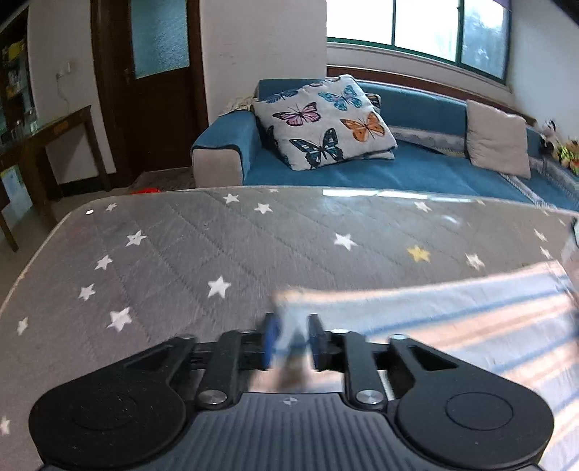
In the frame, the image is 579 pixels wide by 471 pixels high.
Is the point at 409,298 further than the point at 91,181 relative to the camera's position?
No

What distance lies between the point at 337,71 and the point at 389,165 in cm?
96.0

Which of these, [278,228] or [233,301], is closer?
[233,301]

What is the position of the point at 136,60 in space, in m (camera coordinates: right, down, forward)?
(-1.218, -1.512, 1.428)

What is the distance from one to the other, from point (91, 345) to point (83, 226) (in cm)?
22.7

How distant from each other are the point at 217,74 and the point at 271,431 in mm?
1827

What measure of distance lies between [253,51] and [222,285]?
1660 mm

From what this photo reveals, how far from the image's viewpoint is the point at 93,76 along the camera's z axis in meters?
1.21

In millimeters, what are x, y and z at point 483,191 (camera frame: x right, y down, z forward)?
(1007, -336, 1139)

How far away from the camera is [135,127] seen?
166.6 centimetres

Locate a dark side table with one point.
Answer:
(47, 145)

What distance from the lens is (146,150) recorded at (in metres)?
1.79

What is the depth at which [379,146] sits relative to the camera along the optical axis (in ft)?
4.00

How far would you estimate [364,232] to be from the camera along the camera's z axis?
29.8cm

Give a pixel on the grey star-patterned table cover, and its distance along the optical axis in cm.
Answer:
[217,246], 28.1 cm

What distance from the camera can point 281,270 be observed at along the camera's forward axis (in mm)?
255

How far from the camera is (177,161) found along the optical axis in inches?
73.93

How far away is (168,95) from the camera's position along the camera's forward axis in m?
1.54

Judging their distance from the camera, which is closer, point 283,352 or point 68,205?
point 283,352
